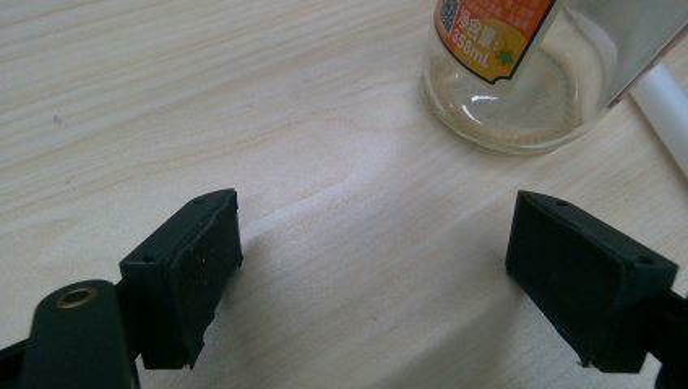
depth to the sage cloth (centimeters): No sage cloth in this image.
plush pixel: Not in this picture.
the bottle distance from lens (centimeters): 8.8
